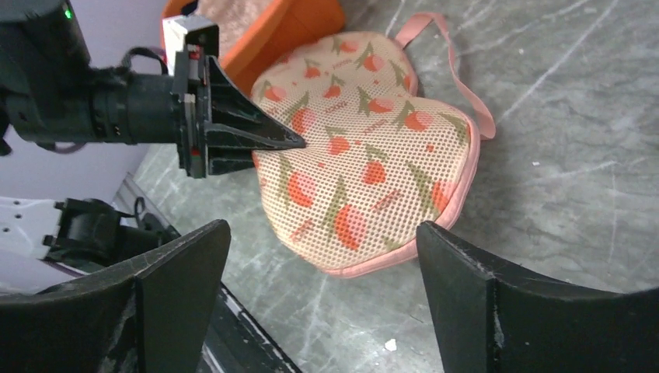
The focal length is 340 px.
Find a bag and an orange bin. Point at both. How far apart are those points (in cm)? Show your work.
Bag: at (378, 176), depth ~ 23.7 cm
Orange bin: at (296, 21), depth ~ 39.4 cm
Offset in the image plane ~ 20.1 cm
Depth offset = 39.4 - 23.7 = 15.7 cm
Straight-line distance = sqrt(offset in the image plane**2 + depth offset**2) = sqrt(20.1**2 + 15.7**2) = 25.5 cm
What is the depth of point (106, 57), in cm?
64.8
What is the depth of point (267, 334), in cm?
35.2
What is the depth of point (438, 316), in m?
0.12
